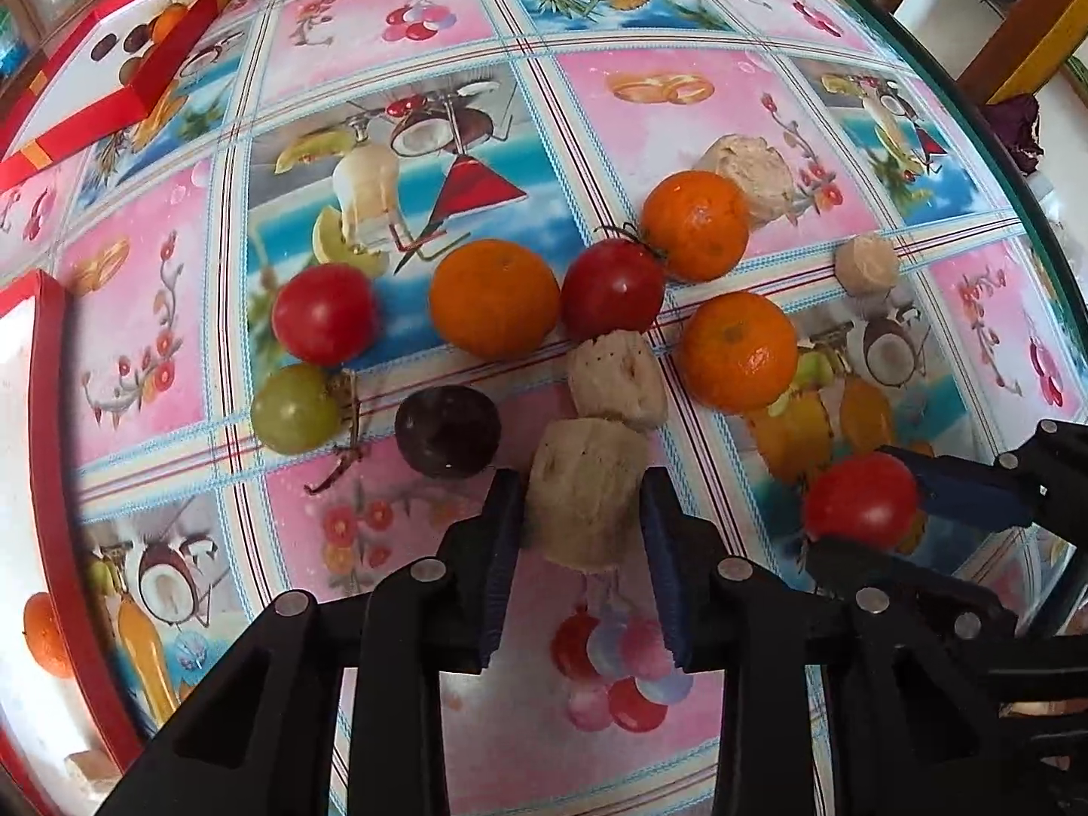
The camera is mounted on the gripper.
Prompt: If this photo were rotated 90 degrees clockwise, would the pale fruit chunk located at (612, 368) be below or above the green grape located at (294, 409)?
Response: Below.

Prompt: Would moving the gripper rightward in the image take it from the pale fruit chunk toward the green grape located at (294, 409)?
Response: No.

